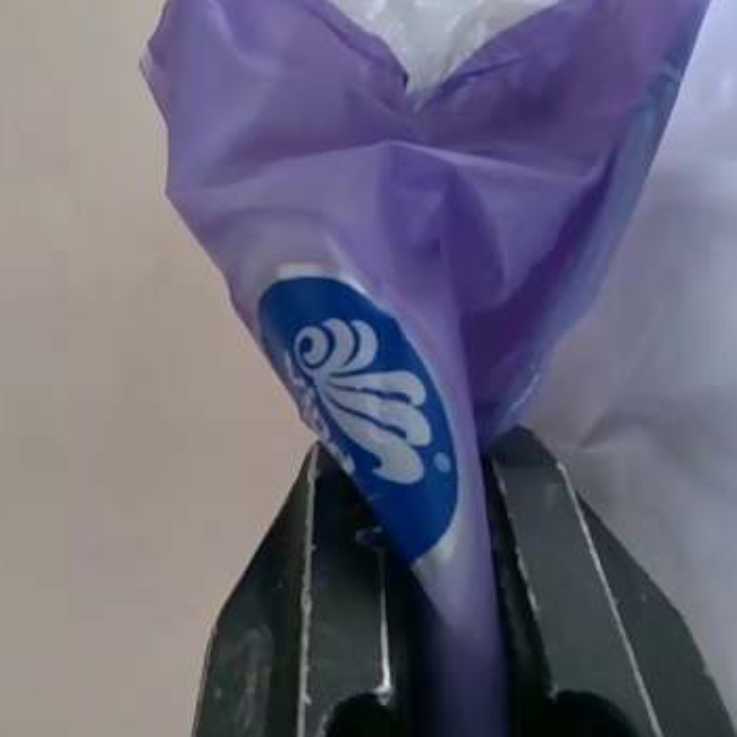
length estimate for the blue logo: 1 inch.
